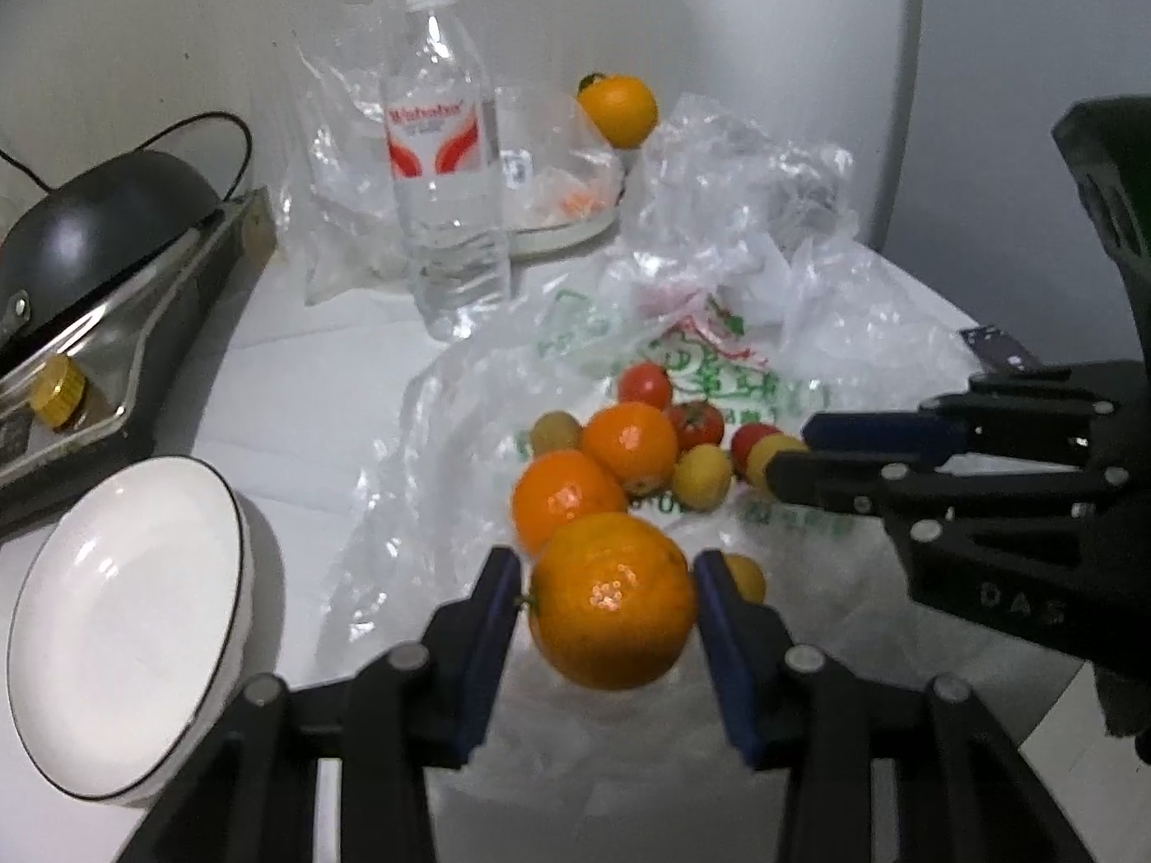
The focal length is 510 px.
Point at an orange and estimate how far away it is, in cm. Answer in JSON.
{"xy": [612, 598], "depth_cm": 10.2}
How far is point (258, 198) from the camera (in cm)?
45.3
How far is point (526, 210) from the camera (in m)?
0.36
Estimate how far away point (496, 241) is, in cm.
28.5
